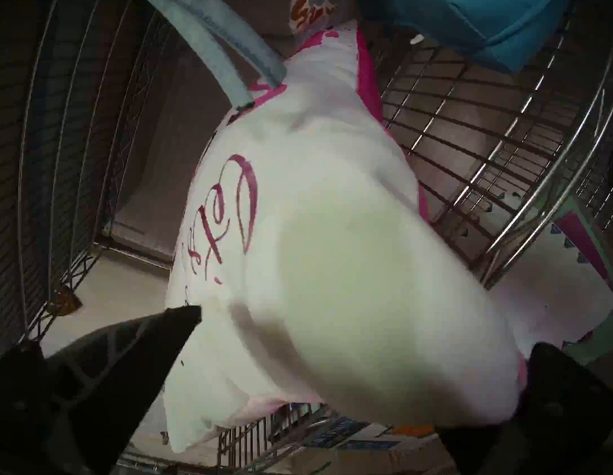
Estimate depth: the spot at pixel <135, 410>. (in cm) approximately 6.8 centimeters
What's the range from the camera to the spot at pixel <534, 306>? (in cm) approximately 39.4 centimeters
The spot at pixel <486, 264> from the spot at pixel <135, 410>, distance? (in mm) approximately 190 millimeters
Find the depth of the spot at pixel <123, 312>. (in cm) approximately 79.4 centimeters
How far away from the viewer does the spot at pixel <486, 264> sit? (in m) approximately 0.164 meters
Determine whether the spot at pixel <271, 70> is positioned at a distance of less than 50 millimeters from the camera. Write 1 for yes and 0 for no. 0
